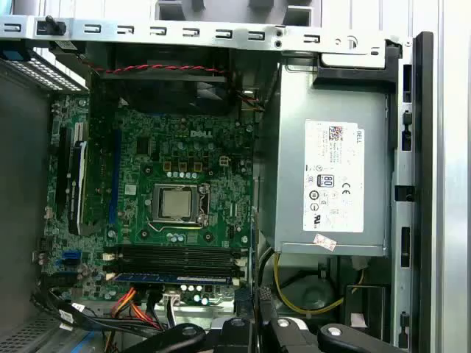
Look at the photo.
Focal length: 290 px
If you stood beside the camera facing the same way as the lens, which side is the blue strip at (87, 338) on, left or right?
Left.

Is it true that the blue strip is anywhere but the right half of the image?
Yes.

